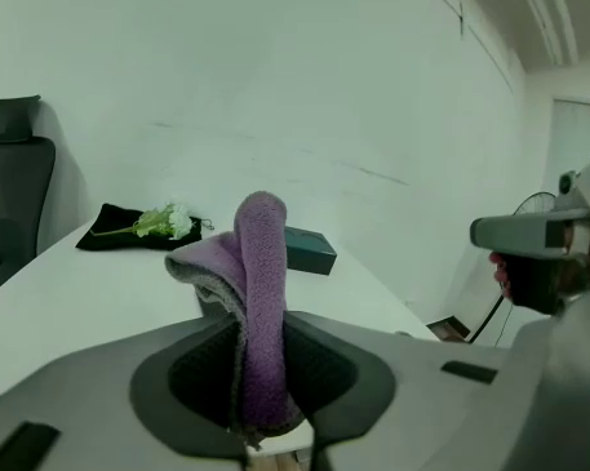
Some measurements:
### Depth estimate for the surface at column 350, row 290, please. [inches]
roughly 20.6 inches

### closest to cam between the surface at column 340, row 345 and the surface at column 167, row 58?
the surface at column 340, row 345

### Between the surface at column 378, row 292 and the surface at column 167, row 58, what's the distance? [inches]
roughly 36.6 inches

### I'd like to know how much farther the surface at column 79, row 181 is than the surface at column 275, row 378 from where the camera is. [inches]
roughly 11.9 inches

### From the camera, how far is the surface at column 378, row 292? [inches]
roughly 21.9 inches

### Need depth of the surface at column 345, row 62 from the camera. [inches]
roughly 21.1 inches

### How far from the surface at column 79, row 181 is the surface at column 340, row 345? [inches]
roughly 32.5 inches

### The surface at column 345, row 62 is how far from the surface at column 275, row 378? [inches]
roughly 32.5 inches

